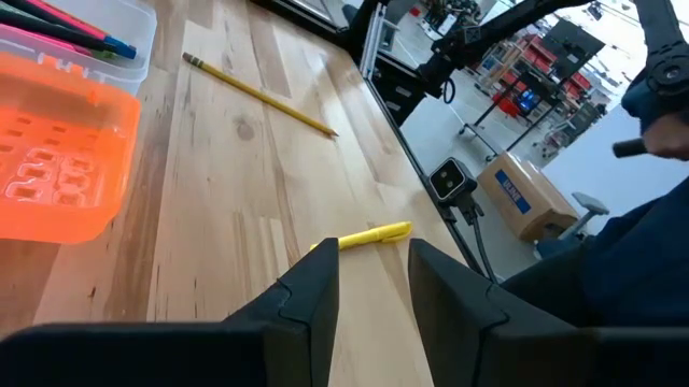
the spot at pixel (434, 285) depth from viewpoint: 3.2 inches
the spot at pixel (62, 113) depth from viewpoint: 9.2 inches
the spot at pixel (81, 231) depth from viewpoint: 6.4 inches
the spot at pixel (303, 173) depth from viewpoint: 13.8 inches
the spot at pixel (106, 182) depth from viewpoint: 8.0 inches
